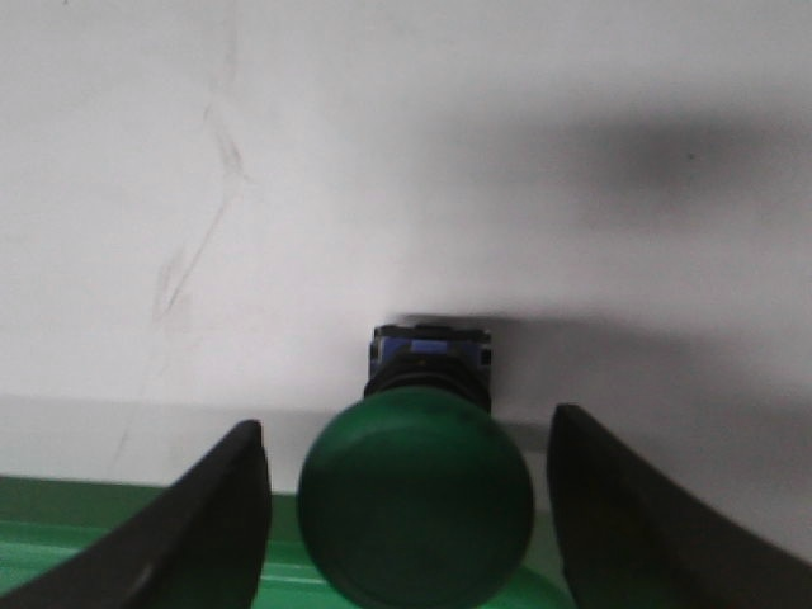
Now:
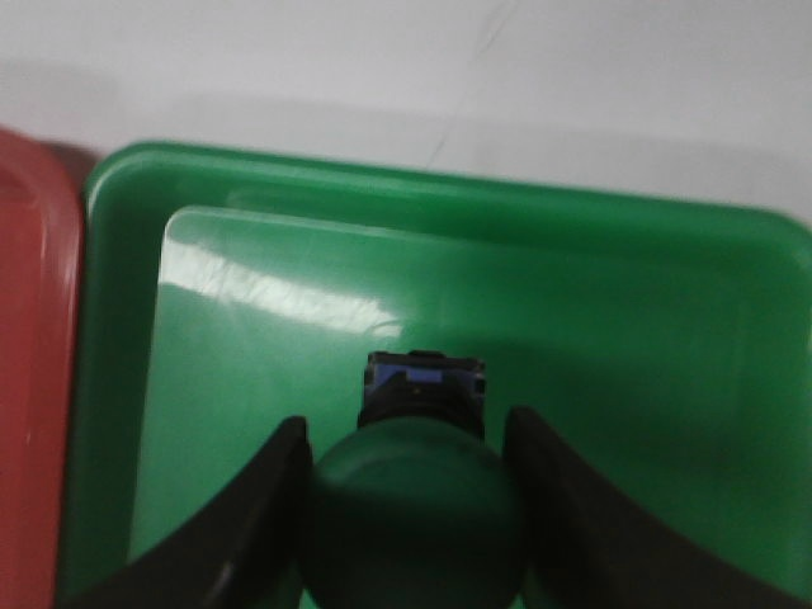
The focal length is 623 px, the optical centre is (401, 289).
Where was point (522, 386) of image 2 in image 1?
out of view
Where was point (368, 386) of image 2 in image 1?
moved
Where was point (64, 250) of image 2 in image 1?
out of view
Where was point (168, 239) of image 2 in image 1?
out of view
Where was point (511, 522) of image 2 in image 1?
on the gripper
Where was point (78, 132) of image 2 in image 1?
out of view
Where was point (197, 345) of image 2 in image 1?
out of view
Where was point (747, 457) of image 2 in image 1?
out of view
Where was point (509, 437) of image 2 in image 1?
on the gripper
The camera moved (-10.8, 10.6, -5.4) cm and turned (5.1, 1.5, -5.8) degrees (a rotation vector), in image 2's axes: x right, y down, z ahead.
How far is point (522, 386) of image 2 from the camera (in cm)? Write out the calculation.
Same point in image 1: out of view, so can't triangulate
Depth by eye ~ 23.1 cm
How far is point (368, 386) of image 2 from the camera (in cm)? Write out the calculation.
Same point in image 1: it moved, so can't triangulate
Depth by eye ~ 13.7 cm
